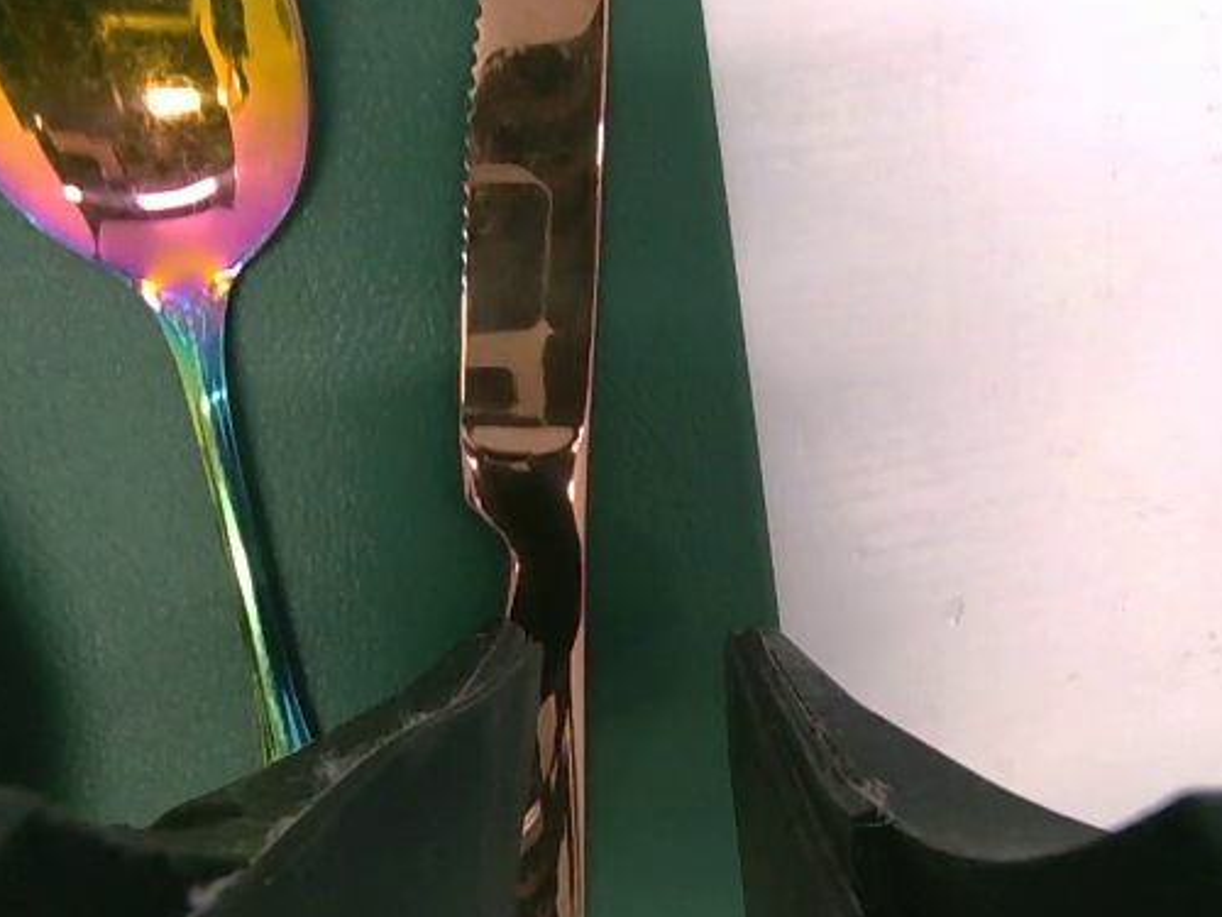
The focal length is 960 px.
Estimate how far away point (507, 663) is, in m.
0.124
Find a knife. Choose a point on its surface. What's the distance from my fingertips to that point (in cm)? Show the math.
Where the fingertips would meet: at (630, 646), depth: about 14.9 cm
Knife: at (536, 111), depth: about 13.6 cm
Forward = object depth - fingertip depth = 13.6 - 14.9 = -1.3 cm
Right of the fingertips: about -1.3 cm
Down from the fingertips: about -7.8 cm
Total distance = sqrt(forward^2 + right^2 + down^2) = sqrt((-1.3)^2 + (-1.3)^2 + (-7.8)^2) = 8.0 cm
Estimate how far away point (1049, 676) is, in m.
0.193
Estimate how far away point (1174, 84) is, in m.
0.165
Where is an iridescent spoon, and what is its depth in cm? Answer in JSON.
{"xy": [123, 86], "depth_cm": 10.9}
